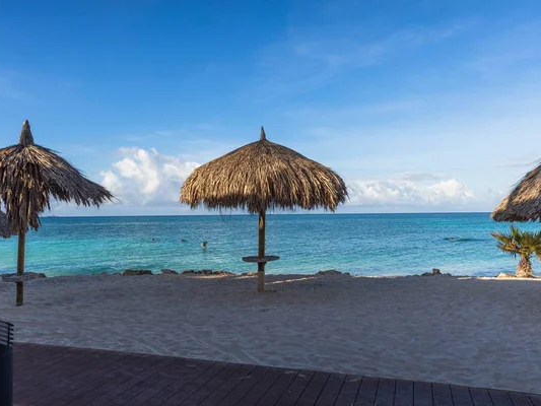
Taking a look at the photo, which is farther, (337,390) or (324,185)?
(324,185)

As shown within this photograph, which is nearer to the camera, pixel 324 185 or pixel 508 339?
pixel 508 339

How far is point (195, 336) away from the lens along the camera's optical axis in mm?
5443

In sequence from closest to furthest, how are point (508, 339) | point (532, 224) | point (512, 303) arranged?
1. point (508, 339)
2. point (512, 303)
3. point (532, 224)

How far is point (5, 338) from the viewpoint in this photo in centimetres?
234

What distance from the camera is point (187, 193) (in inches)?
364

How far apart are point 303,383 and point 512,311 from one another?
5.12 m

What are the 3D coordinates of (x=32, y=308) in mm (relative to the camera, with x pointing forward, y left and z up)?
(7515, 4368, -1934)

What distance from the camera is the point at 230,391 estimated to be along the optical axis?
11.2 feet

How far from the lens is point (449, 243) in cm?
3403

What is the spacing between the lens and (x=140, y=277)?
11.6 metres

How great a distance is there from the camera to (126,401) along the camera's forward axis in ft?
10.6

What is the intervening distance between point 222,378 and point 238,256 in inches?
895

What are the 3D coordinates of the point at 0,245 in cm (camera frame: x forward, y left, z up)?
(3716, 2453, -383)

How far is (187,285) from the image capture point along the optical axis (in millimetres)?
10067

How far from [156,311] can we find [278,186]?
3.26 metres

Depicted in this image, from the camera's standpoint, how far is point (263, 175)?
817 cm

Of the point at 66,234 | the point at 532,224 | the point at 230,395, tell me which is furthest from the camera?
the point at 532,224

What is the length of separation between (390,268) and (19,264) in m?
15.7

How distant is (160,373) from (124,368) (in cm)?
40

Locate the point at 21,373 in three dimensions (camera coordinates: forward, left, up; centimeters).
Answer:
(383, 233, -159)

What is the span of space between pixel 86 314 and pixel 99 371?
3352mm

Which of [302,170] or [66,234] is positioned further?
[66,234]
